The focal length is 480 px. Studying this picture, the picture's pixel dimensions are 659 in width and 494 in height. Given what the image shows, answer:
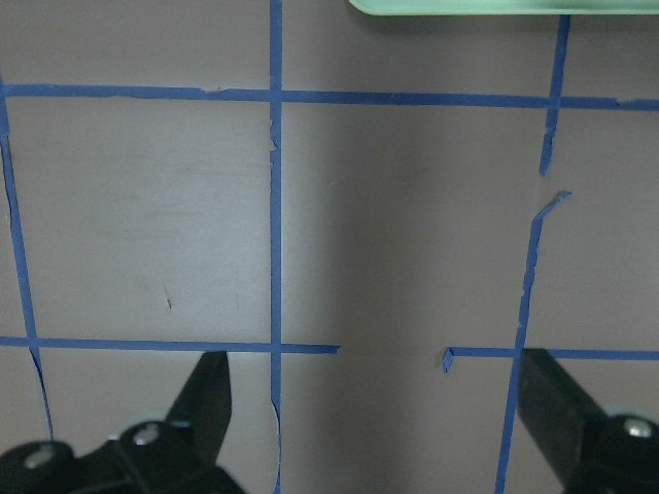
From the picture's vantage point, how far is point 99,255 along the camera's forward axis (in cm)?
44.9

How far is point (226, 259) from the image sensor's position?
45.1 centimetres

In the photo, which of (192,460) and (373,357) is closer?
(192,460)

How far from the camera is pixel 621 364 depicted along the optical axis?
1.574 ft

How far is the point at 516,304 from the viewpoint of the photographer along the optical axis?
1.517 ft

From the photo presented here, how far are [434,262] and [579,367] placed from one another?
0.187m

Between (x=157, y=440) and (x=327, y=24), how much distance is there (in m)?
0.373

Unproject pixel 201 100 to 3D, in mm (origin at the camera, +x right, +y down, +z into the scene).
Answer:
(-117, -124, 413)

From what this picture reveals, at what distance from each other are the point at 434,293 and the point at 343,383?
5.09 inches

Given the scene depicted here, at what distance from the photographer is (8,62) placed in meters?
0.404

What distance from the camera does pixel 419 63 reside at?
0.404 metres

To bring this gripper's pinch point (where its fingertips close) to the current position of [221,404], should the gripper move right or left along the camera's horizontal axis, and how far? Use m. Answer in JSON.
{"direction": "left", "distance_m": 0.044}

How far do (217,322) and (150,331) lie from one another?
0.219 feet

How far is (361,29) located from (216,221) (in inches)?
8.21

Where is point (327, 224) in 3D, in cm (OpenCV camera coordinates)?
(-0.9, -1.8, 44.2)

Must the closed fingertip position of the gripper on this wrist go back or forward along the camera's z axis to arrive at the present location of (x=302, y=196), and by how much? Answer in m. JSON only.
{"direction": "forward", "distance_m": 0.276}

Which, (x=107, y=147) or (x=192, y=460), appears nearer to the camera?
(x=192, y=460)

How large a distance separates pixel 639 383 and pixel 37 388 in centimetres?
61.1

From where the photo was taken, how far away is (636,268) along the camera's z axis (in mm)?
452

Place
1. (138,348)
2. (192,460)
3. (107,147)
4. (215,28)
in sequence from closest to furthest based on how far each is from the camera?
(192,460) → (215,28) → (107,147) → (138,348)

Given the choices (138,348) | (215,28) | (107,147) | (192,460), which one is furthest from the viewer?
(138,348)

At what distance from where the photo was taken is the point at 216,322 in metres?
0.468

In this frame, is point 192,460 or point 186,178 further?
point 186,178

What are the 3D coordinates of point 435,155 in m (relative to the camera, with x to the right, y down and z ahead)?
(0.085, -0.078, 0.424)

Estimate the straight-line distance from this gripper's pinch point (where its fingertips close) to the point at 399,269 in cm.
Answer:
29.8

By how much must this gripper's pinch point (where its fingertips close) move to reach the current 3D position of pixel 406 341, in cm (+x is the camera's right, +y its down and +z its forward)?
(5.6, 5.6, 31.4)

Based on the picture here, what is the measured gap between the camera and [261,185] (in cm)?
43.2
